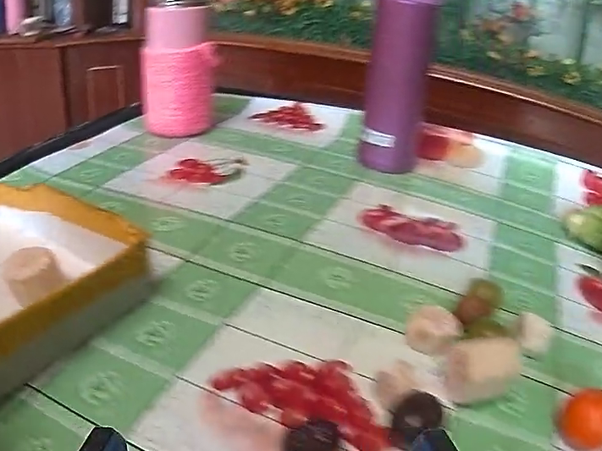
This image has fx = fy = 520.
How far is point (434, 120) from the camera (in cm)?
118.2
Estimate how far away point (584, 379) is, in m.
0.271
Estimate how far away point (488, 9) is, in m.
1.062
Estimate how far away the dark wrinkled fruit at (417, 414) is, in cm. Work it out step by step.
Physical size ≈ 2.7 cm
Edges: (390, 435), (437, 400)
Size in pixels = sqrt((437 - 390)^2 + (435 - 400)^2) = 59 px
Depth = focal length * physical size / size in pixels = 520 * 2.7 / 59 = 23.8 cm
